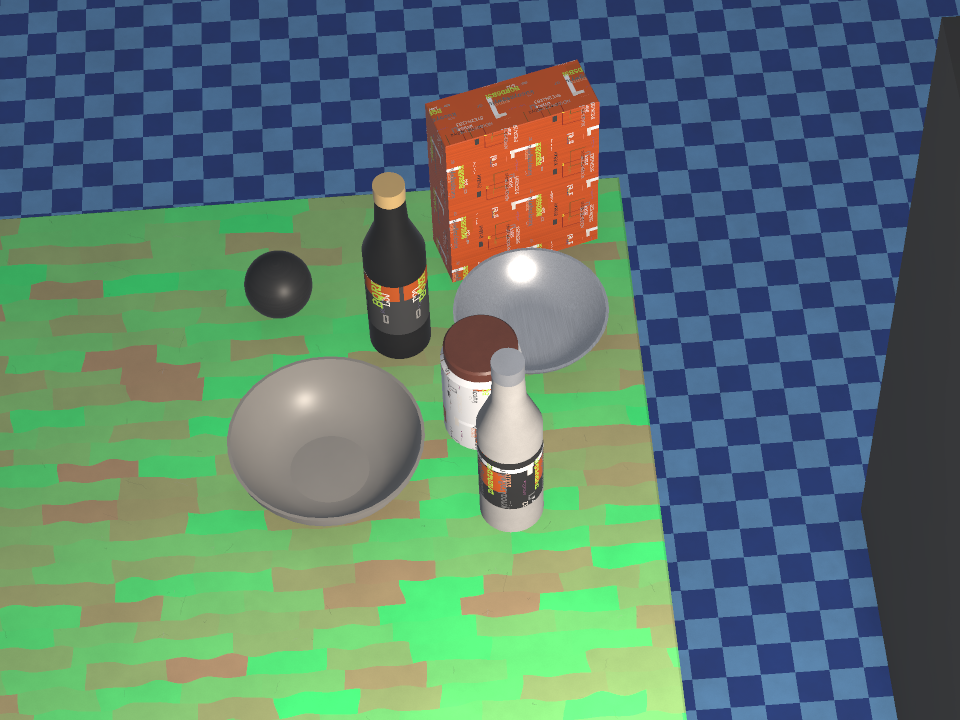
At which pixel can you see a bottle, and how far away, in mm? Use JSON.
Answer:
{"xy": [510, 448], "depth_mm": 2451}

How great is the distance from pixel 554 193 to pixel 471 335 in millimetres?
211

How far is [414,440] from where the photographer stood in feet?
8.464

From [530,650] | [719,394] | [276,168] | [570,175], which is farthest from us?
[276,168]

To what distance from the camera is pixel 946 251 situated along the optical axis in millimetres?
2718

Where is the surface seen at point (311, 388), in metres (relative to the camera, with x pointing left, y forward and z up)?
(0.160, 2.627, -0.027)

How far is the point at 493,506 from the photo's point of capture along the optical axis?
2.537 metres

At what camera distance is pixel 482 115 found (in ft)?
8.483

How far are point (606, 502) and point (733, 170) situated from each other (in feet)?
3.943

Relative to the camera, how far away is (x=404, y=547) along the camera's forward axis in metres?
2.558

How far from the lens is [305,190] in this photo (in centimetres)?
369.5

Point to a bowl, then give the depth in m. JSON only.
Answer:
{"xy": [538, 304], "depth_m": 2.712}

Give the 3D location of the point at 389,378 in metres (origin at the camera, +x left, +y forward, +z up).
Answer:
(0.085, 2.601, -0.017)

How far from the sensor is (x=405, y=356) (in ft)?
8.792

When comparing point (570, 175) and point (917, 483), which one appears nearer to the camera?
point (570, 175)

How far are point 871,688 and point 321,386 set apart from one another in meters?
0.934

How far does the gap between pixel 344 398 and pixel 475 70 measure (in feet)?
4.150

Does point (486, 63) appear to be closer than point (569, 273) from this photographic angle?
No

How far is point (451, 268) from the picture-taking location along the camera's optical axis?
2.717 m
